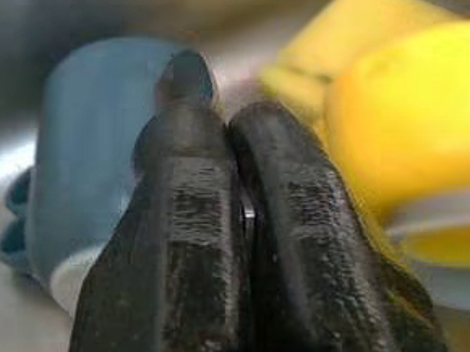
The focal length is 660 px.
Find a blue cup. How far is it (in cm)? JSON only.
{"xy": [67, 203], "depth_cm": 23.0}
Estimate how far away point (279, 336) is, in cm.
6.1
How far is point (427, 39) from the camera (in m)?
0.209
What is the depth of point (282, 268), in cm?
6.3
